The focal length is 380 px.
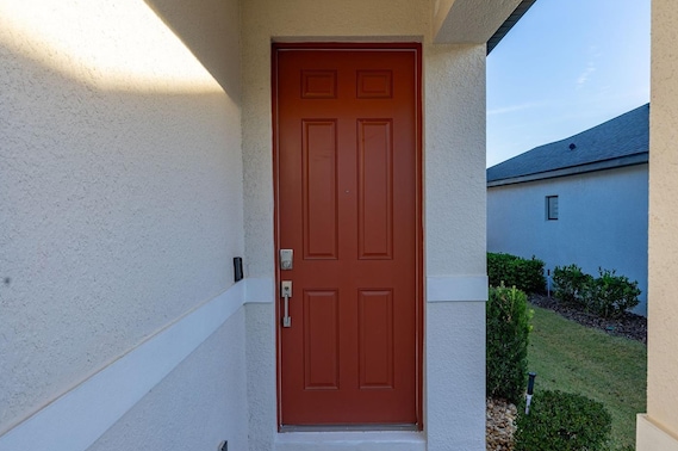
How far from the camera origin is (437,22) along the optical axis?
218 centimetres

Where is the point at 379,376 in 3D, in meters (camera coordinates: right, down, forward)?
(0.27, 1.01, 2.56)

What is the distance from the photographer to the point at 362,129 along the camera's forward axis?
2.53 meters

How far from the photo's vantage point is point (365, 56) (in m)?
2.52

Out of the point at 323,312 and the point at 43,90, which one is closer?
the point at 43,90

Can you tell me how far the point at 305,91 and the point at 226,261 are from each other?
1230 mm

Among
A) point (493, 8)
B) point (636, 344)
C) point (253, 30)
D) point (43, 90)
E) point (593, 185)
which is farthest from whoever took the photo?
point (593, 185)

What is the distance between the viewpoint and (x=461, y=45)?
2350 mm

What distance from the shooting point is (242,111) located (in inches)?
95.6

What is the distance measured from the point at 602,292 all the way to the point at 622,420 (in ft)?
11.8

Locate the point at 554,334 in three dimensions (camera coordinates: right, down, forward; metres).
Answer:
(3.21, 1.62, 5.56)

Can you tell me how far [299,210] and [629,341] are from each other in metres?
5.30

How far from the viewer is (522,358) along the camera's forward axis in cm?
320

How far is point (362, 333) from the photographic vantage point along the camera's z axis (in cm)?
256

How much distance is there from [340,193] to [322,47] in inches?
38.0

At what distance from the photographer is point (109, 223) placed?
104 centimetres

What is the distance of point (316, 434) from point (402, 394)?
62 centimetres

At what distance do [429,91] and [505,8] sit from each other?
1.97ft

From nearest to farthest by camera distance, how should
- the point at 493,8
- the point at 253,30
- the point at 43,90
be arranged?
the point at 43,90 → the point at 493,8 → the point at 253,30

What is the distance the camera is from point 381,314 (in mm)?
2555

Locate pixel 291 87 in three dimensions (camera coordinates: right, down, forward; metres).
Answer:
(-0.31, -0.91, 2.54)

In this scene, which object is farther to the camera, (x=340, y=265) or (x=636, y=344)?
(x=636, y=344)

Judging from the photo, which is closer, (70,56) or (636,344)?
(70,56)
